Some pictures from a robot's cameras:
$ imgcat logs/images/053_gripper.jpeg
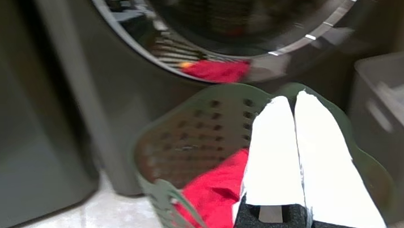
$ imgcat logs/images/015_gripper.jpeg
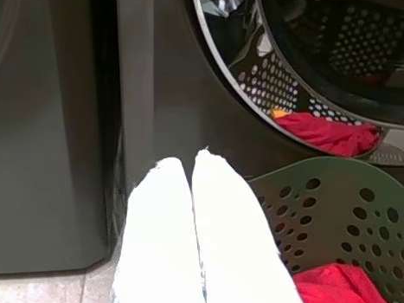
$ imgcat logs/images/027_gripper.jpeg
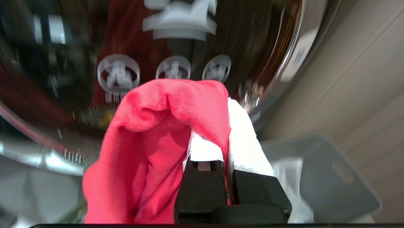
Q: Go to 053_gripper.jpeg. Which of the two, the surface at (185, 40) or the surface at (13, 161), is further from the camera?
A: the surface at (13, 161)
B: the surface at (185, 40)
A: A: the surface at (13, 161)
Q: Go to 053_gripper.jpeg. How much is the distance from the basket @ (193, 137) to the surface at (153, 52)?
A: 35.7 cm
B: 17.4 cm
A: B: 17.4 cm
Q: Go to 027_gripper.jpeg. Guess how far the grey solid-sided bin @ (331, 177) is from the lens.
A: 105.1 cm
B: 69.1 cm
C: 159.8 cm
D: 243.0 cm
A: B: 69.1 cm
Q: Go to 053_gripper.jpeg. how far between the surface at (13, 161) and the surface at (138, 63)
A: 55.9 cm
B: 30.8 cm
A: B: 30.8 cm
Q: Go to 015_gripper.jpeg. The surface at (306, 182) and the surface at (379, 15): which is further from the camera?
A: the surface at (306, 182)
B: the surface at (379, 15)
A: A: the surface at (306, 182)
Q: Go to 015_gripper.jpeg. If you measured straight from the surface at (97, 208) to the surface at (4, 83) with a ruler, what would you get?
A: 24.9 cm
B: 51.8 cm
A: A: 24.9 cm
